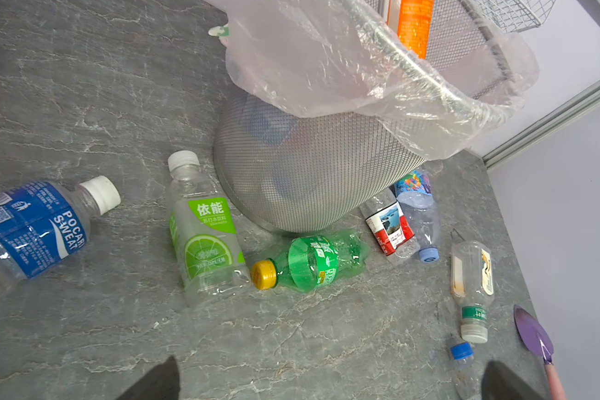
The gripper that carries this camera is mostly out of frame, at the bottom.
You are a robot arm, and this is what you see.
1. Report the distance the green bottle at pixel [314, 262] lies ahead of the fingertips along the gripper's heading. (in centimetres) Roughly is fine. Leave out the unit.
23
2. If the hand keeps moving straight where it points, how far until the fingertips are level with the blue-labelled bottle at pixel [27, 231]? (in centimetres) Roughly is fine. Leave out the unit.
14
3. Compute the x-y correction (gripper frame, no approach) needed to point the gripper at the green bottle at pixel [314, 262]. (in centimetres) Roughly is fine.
1 to the left; 13 down
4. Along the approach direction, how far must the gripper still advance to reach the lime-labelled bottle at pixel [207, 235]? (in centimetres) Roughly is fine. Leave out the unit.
20
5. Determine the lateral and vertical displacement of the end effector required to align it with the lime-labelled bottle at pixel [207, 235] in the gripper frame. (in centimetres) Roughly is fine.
11 to the left; 7 down
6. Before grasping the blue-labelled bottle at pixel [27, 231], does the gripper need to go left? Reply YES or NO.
YES
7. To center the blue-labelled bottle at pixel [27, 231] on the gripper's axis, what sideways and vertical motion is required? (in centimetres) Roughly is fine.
22 to the left; 3 down
